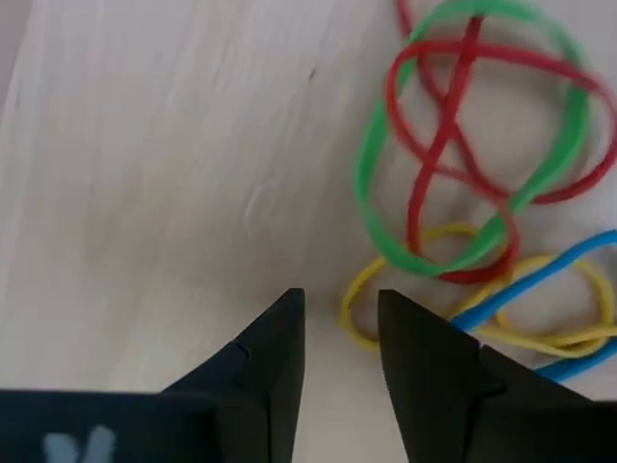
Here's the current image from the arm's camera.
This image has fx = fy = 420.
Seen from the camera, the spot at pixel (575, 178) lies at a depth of 4 in.
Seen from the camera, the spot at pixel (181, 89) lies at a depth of 4 in.
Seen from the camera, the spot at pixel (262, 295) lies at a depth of 4 in.
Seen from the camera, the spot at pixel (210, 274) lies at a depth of 4 in.
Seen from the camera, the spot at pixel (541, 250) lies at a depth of 4 in.
